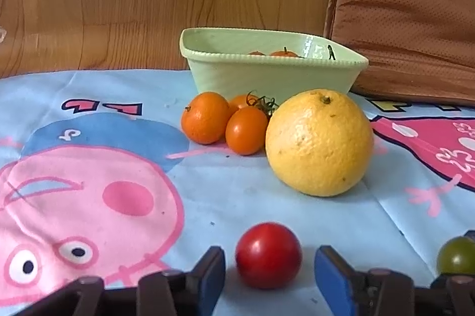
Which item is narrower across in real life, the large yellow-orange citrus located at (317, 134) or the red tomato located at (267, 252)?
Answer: The red tomato.
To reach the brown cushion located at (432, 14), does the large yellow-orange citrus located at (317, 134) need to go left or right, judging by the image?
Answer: Right.
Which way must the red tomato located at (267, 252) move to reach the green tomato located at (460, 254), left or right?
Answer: Right.
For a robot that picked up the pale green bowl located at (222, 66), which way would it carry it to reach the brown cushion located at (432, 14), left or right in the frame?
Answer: Right.
